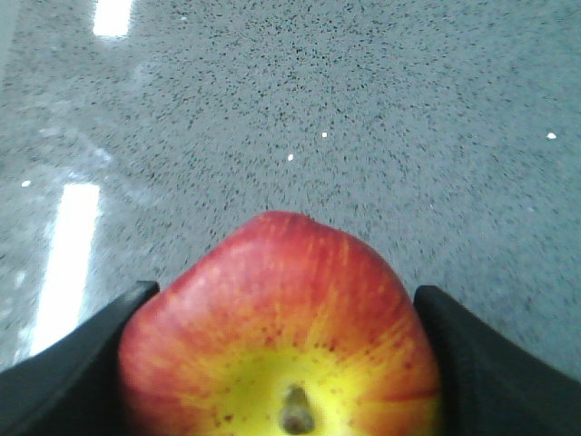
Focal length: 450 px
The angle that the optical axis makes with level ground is 73 degrees.
